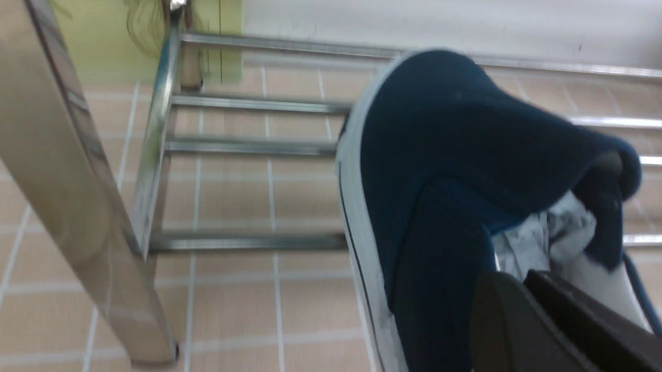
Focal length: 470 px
Guess how far the spot at (5, 332) is from the lens. Give it in cm. Number only.
=> 23.5
Camera distance of the spot at (301, 330) in cm? Number only.
=> 26.1
Tell me whether the spot at (204, 181) is closer to the camera than the spot at (270, 349). Answer yes or no.
=> No
quick q: the spot at (507, 287) farther from cam than the spot at (174, 213)? Answer yes or no.
=> No
What's the as-the-crow-flies distance from the spot at (301, 330) to the spot at (328, 281) in cm? Number only.
=> 3.5
How far from the spot at (204, 181) is the spot at (507, 287) in cm? Number only.
=> 25.0
Find the depth of the spot at (328, 281). Give it in cm. Number only.
=> 28.3
